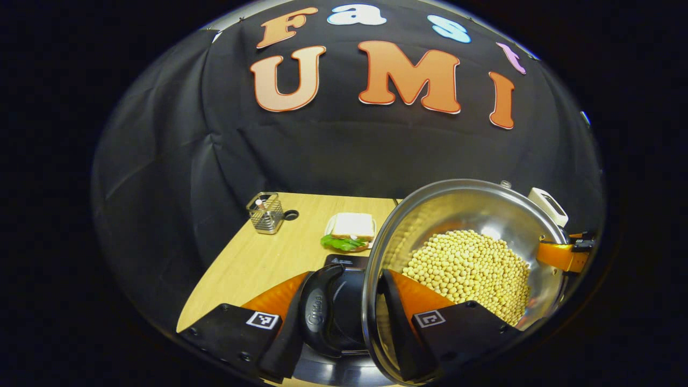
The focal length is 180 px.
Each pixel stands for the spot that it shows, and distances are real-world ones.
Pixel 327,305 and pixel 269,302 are 4 cm apart.
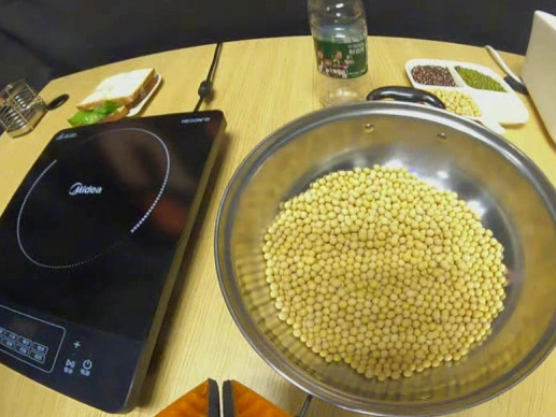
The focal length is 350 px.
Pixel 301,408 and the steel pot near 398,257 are 15 cm apart.
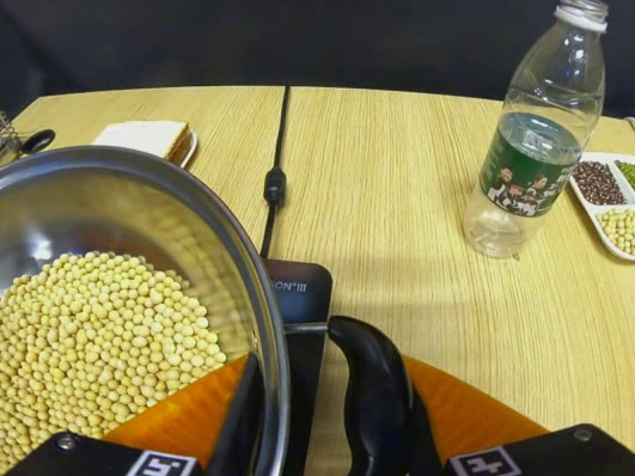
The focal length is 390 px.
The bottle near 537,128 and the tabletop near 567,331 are 19 cm apart.
